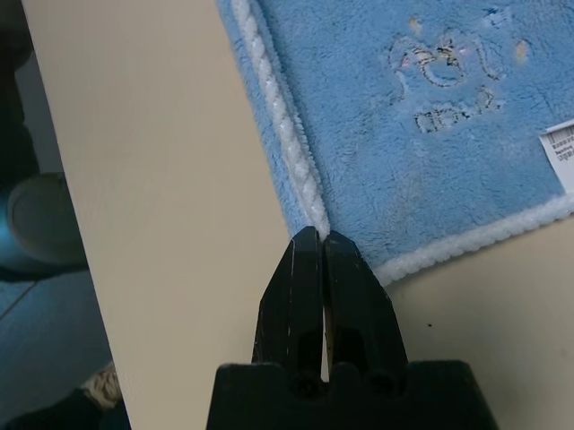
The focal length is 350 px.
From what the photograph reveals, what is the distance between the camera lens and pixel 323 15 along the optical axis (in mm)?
156

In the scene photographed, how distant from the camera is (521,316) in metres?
0.139

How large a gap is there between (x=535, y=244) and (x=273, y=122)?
4.56 inches

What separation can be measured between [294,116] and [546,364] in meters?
0.139

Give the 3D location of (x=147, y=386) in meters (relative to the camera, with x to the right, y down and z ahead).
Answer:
(-0.057, 0.074, 0.150)

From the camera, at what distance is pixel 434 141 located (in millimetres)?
147

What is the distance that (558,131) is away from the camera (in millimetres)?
144

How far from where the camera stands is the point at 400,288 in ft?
0.472

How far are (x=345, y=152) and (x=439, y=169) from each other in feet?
0.134

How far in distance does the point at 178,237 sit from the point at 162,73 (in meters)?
0.075

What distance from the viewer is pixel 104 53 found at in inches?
6.47

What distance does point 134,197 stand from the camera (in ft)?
0.517

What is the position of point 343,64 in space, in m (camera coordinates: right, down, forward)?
(0.027, -0.064, 0.153)

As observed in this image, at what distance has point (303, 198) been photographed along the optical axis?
133 millimetres

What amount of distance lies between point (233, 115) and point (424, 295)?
11.1cm

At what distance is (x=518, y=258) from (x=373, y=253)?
0.060m

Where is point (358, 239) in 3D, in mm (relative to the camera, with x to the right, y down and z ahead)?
(29, 10, 136)

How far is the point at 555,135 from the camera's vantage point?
0.144 meters
